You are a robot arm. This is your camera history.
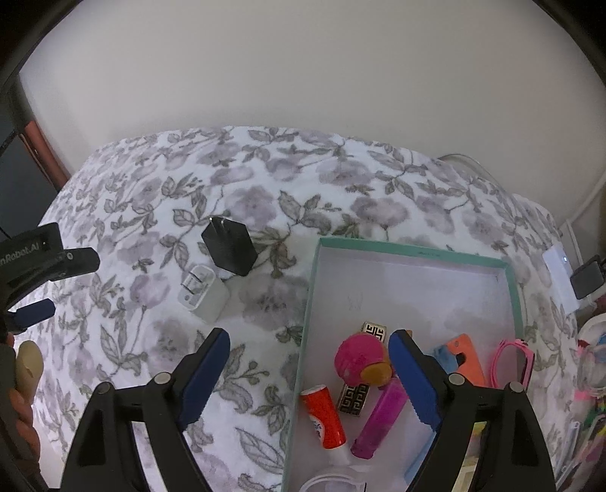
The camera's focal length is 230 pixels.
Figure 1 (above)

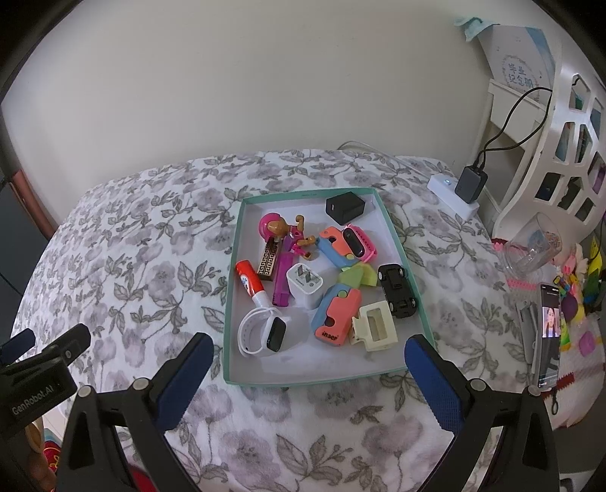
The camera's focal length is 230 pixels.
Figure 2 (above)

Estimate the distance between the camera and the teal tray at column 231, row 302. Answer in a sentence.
As far as I can tell, the teal tray at column 231, row 302 is 27.9 centimeters from the camera.
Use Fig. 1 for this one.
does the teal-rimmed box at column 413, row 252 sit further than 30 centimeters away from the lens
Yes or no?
no
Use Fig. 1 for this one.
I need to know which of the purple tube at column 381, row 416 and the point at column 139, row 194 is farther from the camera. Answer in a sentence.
Of the two, the purple tube at column 381, row 416 and the point at column 139, row 194, the farther is the point at column 139, row 194.
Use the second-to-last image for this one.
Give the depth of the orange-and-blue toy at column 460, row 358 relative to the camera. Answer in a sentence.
Relative to the camera, the orange-and-blue toy at column 460, row 358 sits at a depth of 16.5 centimeters.
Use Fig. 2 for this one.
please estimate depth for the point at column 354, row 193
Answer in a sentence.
The point at column 354, row 193 sits 39.2 centimeters from the camera.
